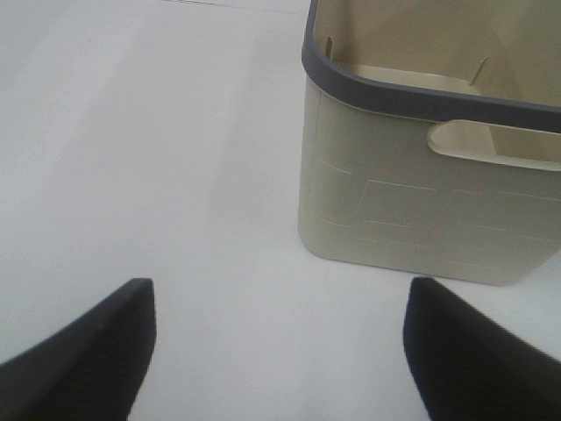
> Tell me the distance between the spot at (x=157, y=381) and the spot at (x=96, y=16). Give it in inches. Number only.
20.1
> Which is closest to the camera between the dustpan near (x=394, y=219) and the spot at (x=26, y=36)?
not visible
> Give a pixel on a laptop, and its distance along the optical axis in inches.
no laptop visible
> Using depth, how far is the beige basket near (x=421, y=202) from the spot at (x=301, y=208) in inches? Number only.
4.2
